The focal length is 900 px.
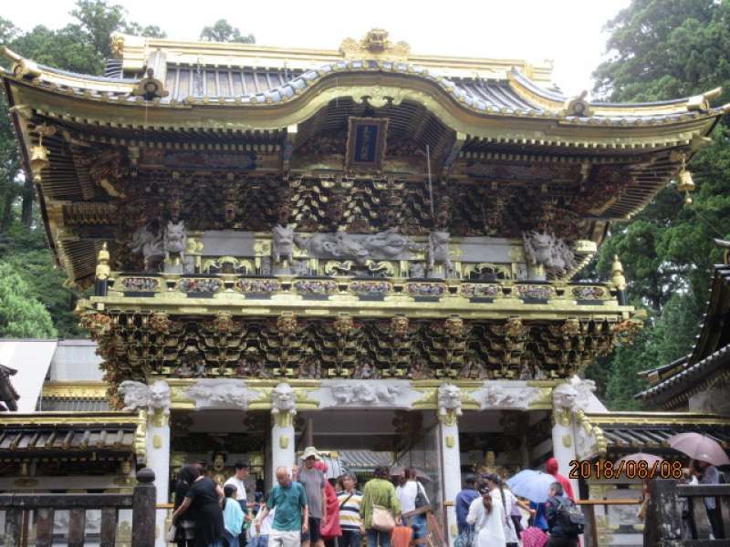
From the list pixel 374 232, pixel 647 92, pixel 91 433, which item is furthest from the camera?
pixel 647 92

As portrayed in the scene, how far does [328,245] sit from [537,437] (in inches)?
221

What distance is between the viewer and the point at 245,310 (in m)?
15.4

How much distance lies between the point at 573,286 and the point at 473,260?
7.36 feet

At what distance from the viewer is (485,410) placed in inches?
689

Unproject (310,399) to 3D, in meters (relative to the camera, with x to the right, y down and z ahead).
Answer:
(-0.98, 2.28, 16.28)

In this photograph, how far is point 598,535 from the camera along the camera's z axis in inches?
608

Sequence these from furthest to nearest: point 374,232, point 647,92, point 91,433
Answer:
1. point 647,92
2. point 374,232
3. point 91,433

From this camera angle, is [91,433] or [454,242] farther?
[454,242]

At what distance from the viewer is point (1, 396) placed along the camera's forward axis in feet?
62.0

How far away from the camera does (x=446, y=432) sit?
53.7ft

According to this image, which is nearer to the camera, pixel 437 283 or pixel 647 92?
pixel 437 283

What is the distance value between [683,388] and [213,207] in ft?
35.3

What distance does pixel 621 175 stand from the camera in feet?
58.5

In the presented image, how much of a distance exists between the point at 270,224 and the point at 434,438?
5.13m

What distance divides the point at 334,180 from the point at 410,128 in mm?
1756

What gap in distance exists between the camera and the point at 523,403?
16906 mm

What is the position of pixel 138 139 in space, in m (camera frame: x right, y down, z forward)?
(-3.96, -2.34, 15.80)

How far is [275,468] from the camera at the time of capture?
1579 cm

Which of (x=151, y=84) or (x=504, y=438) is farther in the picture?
(x=504, y=438)

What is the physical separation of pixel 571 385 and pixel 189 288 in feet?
24.0

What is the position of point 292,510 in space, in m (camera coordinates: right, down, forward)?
(-0.87, 2.85, 10.89)

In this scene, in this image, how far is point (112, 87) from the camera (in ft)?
53.1
